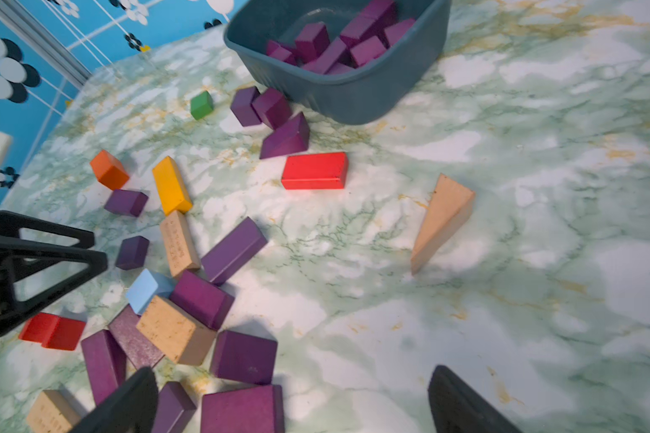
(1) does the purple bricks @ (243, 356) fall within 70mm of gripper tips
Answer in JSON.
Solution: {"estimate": false}
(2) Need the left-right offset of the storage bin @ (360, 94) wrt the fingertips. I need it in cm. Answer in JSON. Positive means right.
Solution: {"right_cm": 6.2}
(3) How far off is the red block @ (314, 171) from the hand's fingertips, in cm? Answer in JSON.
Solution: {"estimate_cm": 19.0}
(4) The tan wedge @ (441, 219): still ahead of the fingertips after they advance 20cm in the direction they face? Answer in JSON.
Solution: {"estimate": false}
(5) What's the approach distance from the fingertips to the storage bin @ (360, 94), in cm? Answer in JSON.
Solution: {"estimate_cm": 19.9}
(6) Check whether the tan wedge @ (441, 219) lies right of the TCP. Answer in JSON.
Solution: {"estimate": true}
